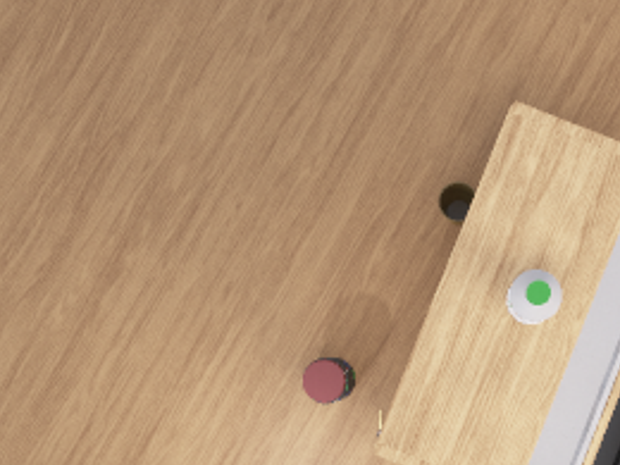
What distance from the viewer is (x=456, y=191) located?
1.577 m

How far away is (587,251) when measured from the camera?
1170 mm

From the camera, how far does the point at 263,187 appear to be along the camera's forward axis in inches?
67.03

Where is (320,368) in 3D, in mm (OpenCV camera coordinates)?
(20, 232, 1513)

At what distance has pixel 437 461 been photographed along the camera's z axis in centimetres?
116.6

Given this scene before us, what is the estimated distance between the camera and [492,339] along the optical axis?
46.31 inches

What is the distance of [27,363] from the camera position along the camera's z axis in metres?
1.734

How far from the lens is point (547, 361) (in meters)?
1.159

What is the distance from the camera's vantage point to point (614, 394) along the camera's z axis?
3.784 feet

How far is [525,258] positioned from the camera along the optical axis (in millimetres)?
1184

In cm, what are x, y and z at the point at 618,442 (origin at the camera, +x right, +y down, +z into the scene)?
(49.9, 33.8, 134.9)
